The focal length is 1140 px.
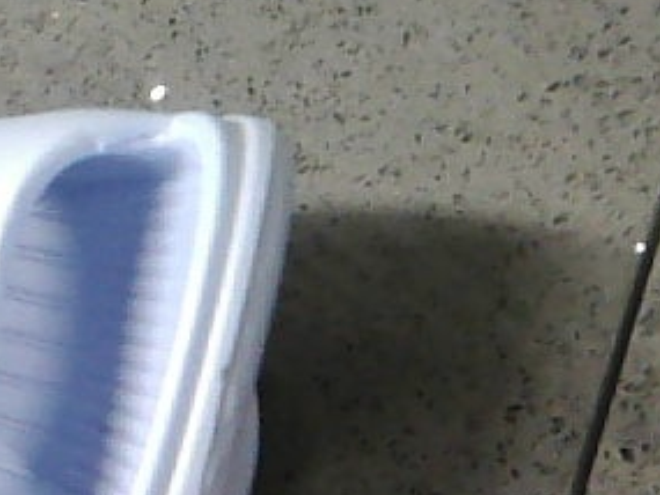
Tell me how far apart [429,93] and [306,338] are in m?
0.069

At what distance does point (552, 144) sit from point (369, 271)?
51 mm

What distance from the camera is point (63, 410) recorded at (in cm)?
19.1

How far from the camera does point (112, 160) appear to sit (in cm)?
19.3

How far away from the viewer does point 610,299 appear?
24.0cm

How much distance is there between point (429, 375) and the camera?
0.252 metres

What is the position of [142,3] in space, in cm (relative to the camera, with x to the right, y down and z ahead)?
(-5.8, -7.5, 35.7)

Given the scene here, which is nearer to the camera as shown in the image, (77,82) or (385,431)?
(385,431)

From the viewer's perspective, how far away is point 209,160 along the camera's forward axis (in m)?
0.182

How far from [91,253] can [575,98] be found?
0.127m

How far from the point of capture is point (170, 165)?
0.627 feet

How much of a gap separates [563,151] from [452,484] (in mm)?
80

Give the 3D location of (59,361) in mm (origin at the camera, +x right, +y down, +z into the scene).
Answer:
(-46, 19, 191)

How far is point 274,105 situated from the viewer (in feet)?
1.022

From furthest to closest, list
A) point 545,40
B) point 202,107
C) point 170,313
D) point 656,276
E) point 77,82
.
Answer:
point 77,82, point 202,107, point 545,40, point 656,276, point 170,313

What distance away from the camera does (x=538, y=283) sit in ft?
0.819

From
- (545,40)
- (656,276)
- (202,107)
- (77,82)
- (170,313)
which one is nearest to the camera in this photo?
(170,313)

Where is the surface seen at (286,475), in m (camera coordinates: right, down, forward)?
(-0.010, 0.052, 0.257)

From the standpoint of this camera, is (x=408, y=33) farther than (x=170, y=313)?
Yes

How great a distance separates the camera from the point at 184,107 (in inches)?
12.89

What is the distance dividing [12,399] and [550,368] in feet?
0.366

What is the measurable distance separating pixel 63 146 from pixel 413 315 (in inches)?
4.01
